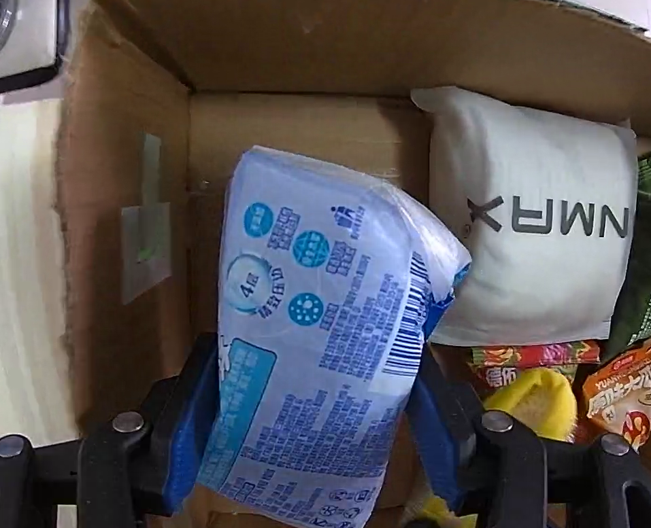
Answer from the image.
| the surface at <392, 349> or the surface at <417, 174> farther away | the surface at <417, 174> |
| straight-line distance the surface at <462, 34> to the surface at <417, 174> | 9.1 cm |
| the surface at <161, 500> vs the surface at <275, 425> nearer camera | the surface at <161, 500> |
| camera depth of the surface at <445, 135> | 14.8 cm |
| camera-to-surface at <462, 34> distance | 9.8 cm |
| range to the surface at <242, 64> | 13.0 cm |
